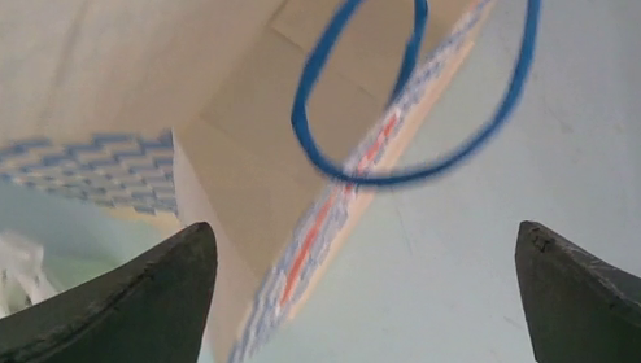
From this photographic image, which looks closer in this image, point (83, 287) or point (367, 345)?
point (83, 287)

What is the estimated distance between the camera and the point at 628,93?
1.568 feet

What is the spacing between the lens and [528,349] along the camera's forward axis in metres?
0.445

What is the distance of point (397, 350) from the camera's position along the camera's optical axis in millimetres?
440

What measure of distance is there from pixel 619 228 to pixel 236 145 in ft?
1.091

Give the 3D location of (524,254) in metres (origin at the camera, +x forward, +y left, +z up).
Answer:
(0.138, -0.052, -0.019)

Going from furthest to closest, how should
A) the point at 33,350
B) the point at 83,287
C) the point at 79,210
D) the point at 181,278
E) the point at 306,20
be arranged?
the point at 306,20
the point at 79,210
the point at 181,278
the point at 83,287
the point at 33,350

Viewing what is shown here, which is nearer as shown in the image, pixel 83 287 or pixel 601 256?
pixel 83 287

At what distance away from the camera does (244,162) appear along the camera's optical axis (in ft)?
1.480

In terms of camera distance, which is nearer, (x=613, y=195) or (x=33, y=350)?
(x=33, y=350)

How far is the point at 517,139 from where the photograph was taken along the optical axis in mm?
467

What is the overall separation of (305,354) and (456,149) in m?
0.205

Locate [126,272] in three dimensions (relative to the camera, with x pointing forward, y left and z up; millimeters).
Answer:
(112, 37, -18)

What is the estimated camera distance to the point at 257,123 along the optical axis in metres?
0.456

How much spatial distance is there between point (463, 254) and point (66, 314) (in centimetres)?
39.6

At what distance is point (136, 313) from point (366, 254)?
0.354 m

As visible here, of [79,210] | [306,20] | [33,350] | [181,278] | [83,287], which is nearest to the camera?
[33,350]

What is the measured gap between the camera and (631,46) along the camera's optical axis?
1.588ft

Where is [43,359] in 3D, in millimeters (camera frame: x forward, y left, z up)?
(75, 35, -23)

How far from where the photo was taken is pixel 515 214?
1.504 ft

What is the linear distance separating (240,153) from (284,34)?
0.107 m

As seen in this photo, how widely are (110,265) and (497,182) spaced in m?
0.314

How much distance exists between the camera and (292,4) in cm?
47.0
